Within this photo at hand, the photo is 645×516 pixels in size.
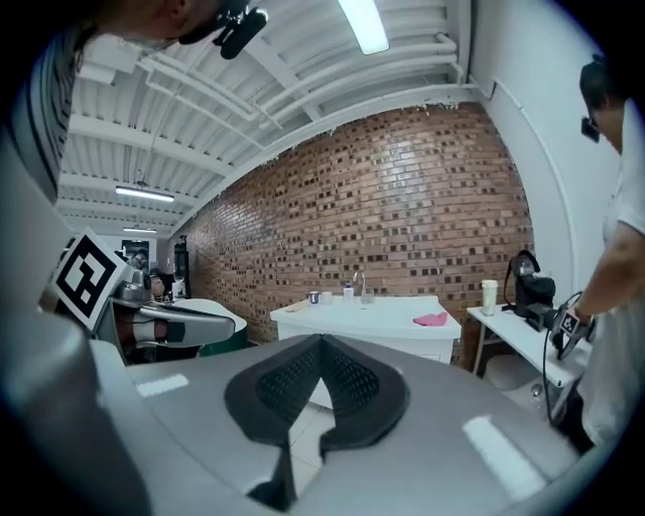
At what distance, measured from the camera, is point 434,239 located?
915 mm

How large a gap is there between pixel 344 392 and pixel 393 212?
1166mm

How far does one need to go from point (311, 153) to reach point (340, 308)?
4.831 feet

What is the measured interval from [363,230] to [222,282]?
6.952ft

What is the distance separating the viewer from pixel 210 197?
2.327 meters

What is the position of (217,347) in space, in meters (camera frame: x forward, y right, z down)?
(1.071, -0.958, 0.809)

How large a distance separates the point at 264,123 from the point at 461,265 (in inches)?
87.50

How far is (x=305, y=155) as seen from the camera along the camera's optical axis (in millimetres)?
1401

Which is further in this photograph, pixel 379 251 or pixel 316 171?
pixel 316 171

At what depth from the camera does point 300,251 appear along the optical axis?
1391 millimetres

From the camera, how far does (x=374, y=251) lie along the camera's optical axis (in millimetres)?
1102

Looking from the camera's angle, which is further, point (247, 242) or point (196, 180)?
point (196, 180)

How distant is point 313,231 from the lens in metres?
1.333

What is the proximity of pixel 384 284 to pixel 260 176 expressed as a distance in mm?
1846

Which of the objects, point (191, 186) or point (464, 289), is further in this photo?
point (191, 186)

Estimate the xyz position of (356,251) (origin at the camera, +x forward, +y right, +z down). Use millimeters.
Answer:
(1164, 247, -41)

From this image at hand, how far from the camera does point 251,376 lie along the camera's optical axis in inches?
2.08

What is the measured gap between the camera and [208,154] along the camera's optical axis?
174.0cm

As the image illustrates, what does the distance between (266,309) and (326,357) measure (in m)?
1.697

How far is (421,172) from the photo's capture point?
94.3 cm

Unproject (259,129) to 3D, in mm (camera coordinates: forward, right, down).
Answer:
(1547, -847, -1660)

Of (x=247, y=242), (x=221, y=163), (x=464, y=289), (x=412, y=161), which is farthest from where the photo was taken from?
(x=221, y=163)

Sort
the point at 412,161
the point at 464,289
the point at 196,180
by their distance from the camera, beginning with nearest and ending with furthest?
the point at 464,289 < the point at 412,161 < the point at 196,180
